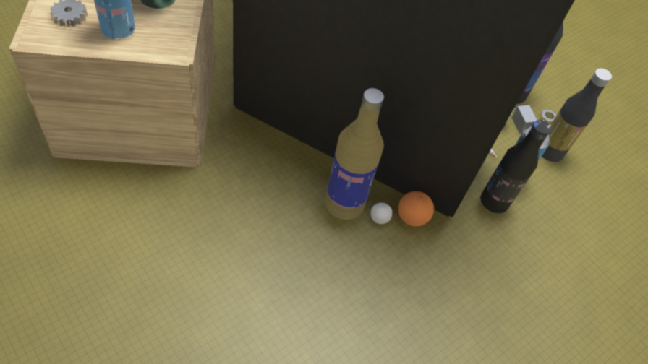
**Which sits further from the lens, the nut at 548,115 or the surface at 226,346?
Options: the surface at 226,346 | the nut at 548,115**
the nut at 548,115

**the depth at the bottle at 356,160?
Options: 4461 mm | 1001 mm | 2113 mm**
1001 mm

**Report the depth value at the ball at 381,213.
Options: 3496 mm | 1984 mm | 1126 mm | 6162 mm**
1126 mm

